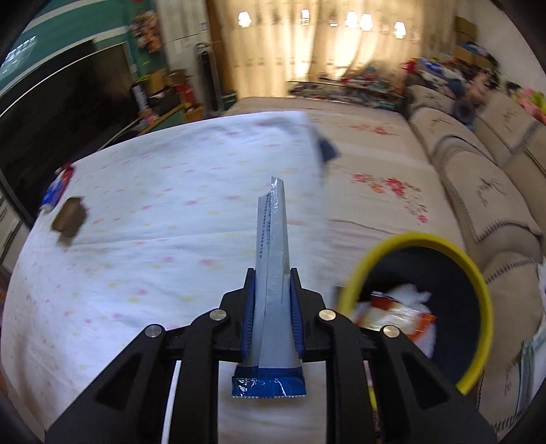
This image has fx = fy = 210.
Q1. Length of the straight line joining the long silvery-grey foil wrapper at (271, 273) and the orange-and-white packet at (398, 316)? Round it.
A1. That's roughly 22 cm.

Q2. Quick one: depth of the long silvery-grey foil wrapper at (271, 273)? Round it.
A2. Estimated at 11 cm.

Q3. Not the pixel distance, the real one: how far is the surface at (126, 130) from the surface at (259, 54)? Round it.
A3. Looks like 174 cm.

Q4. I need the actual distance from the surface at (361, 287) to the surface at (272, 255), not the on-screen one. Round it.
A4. About 14 cm.

